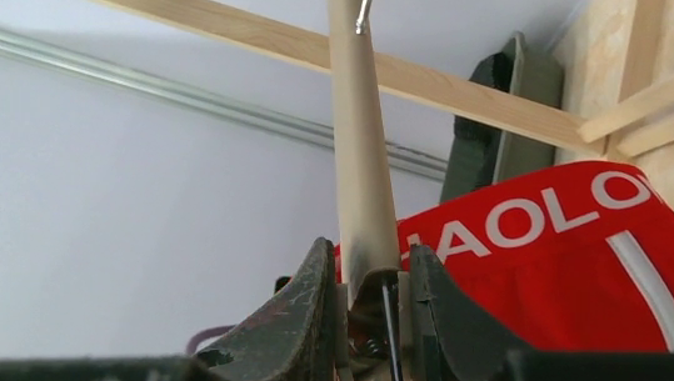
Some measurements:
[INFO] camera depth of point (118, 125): 94 centimeters.
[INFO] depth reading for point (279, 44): 38 centimeters.
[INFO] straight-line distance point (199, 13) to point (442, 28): 39 centimeters.
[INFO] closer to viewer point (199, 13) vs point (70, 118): Point (199, 13).
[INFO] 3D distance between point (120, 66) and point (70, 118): 12 centimeters.
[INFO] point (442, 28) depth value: 68 centimeters.
